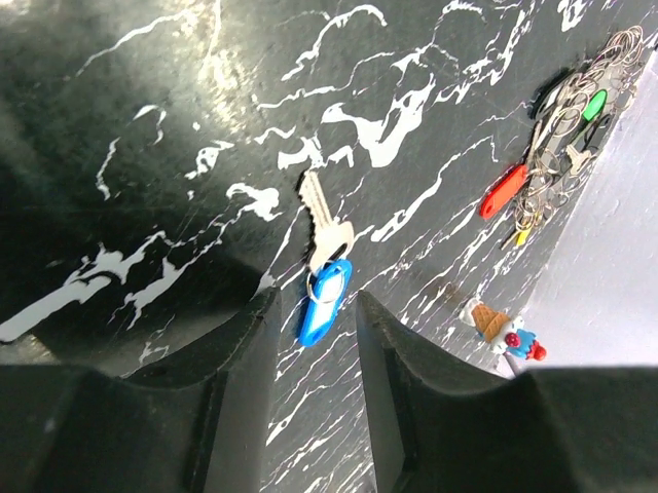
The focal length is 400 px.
Query: How far from the camera would you say the small grey metal key at [332, 236] is in cm?
Result: about 15.8 cm
Query: sideways offset the small grey metal key at [332, 236] vs gripper
Answer in cm.
Result: 0.6 cm right
Query: Left/right offset of the blue-capped key at [330, 287] with respect to the end effector in cm?
Result: 0.6 cm right
Query: how much further does the gripper need to advance to be level with the blue-capped key at [330, 287]
Answer in cm.
Result: about 1.6 cm
